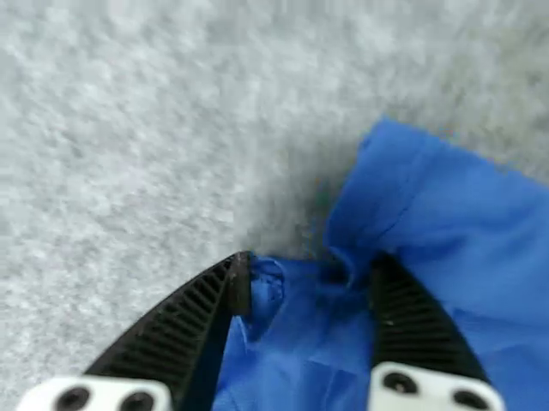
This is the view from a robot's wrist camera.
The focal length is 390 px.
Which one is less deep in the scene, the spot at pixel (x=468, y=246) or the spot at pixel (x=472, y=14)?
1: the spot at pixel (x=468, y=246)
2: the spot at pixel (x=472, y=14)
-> 2
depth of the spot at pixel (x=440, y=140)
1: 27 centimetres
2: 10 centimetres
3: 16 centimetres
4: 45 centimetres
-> 2
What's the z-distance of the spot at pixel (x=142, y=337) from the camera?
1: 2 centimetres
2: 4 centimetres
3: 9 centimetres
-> 3
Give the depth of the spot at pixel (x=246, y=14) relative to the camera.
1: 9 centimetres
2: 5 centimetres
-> 1
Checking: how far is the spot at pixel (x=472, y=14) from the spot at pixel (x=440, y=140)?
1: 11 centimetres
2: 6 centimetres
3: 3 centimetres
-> 3
